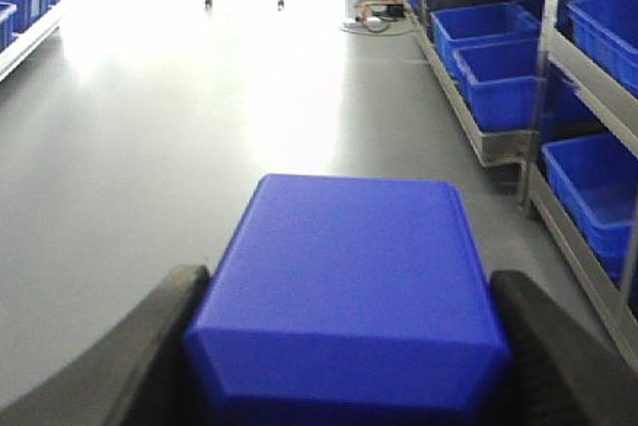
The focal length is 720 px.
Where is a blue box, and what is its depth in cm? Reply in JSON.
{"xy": [347, 346], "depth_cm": 9.1}
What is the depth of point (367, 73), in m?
3.272
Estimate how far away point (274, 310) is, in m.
0.097
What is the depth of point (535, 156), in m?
2.067
